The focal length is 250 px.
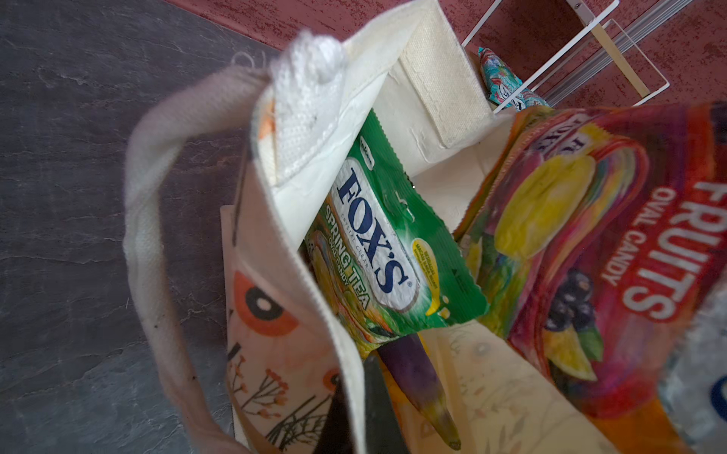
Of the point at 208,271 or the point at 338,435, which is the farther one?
the point at 208,271

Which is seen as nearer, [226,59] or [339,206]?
[339,206]

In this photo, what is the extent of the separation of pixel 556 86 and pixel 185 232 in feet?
3.23

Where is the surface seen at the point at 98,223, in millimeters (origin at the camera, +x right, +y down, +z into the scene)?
(-260, -2, 252)

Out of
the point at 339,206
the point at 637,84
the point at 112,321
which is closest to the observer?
the point at 339,206

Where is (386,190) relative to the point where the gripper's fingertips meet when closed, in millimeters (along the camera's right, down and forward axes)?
(15, -69, 46)

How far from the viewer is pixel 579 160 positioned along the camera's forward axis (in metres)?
0.12

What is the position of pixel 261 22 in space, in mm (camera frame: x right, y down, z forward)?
(-188, -358, 480)

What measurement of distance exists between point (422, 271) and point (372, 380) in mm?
66

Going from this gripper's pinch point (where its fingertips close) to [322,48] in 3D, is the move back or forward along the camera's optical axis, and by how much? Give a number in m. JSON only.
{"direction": "back", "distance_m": 0.027}

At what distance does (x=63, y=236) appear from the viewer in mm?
235

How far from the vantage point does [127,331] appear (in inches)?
9.11

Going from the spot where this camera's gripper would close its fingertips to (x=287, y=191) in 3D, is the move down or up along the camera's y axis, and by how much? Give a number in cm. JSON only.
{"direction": "up", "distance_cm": 6.1}

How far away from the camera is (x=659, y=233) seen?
0.09 meters

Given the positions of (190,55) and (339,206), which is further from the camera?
(190,55)

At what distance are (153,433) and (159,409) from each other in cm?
1.6

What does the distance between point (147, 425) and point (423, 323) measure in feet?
0.82

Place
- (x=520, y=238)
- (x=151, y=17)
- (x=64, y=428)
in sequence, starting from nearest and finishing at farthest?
1. (x=520, y=238)
2. (x=64, y=428)
3. (x=151, y=17)

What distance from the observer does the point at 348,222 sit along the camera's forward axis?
0.499 ft

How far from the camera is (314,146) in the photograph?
0.08 m

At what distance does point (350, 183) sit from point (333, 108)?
6.8 cm

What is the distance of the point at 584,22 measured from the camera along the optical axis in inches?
14.69

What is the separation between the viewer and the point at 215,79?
0.219 feet

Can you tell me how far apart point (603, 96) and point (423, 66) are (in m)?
0.86

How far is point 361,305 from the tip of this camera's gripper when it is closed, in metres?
0.06

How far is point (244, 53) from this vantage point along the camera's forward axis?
442 millimetres

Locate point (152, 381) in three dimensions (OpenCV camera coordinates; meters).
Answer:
(-0.185, 0.130, 0.226)
